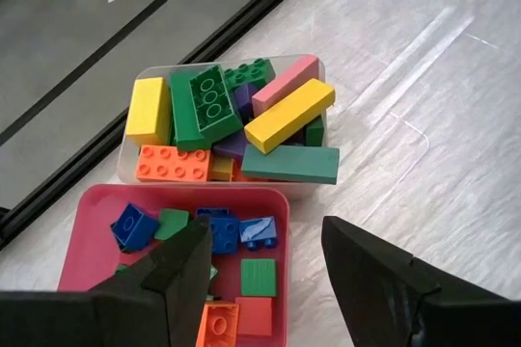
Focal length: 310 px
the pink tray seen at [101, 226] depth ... 29.7 centimetres
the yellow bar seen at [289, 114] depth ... 24.5 centimetres
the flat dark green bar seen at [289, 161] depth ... 23.9 centimetres
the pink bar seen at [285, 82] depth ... 26.0 centimetres
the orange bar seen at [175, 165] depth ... 27.4 centimetres
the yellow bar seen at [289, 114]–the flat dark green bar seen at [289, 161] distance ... 3.8 centimetres
